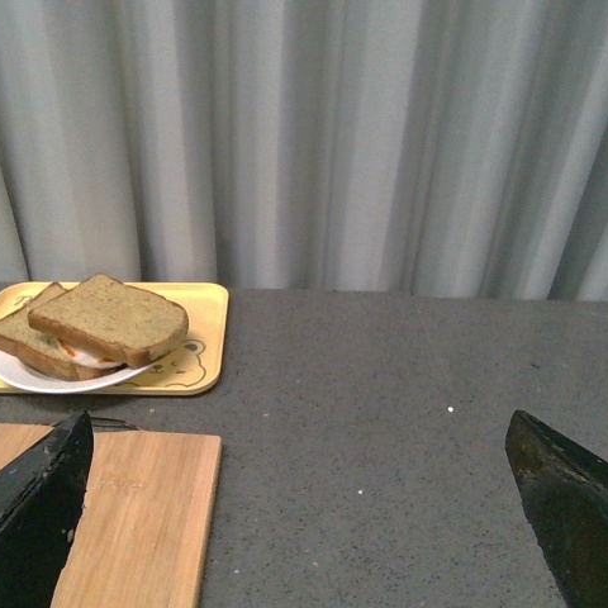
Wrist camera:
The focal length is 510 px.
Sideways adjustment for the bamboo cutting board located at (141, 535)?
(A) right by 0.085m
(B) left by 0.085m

(B) left by 0.085m

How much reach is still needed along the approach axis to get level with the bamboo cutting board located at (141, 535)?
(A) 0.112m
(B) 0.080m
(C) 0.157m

(C) 0.157m

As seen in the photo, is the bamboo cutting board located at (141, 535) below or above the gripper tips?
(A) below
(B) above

(A) below

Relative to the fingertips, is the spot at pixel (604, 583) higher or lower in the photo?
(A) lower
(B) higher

(A) lower

